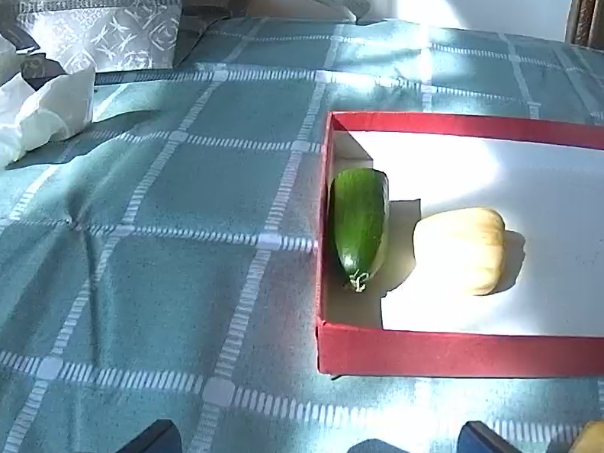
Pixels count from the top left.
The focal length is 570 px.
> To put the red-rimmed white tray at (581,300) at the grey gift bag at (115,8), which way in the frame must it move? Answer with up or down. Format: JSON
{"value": "up"}
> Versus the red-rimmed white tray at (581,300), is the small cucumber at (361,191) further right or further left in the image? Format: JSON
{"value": "left"}
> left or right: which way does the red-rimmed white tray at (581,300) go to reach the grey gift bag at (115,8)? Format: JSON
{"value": "left"}
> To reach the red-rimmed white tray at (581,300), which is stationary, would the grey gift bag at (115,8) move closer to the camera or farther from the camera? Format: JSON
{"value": "closer"}
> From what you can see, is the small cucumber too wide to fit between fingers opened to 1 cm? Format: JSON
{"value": true}
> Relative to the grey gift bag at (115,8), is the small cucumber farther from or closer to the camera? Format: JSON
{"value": "closer"}
